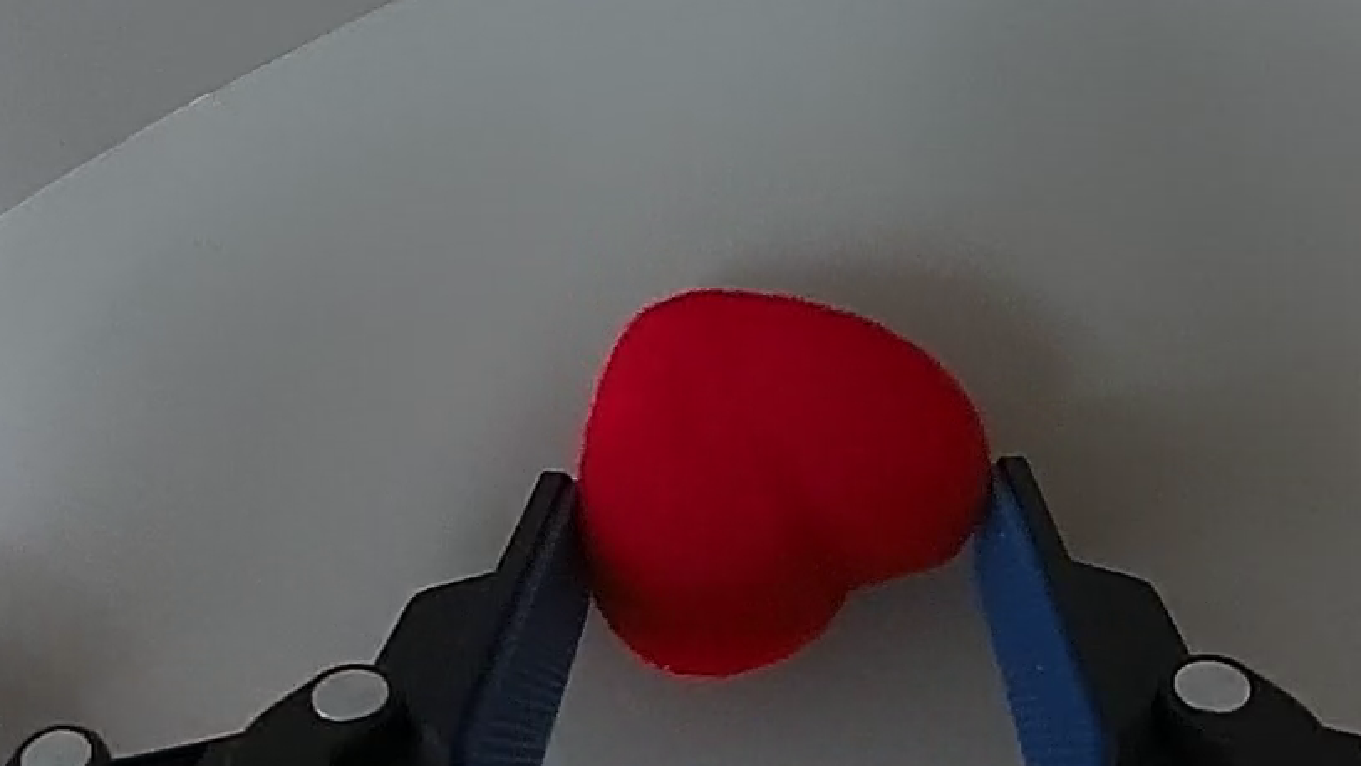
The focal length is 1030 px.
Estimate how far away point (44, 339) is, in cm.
15.0
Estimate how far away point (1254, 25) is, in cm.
18.1
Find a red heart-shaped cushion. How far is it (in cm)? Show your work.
Location: (771, 451)
Endpoints: (591, 558), (927, 356)
Size in pixels = √((927 − 591)² + (558 − 356)²) = 392 px
Physical size ≈ 4.4 cm
Distance = focal length × physical size / size in pixels = 1030 × 4.4 / 392 = 11.6 cm
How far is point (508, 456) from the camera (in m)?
0.136
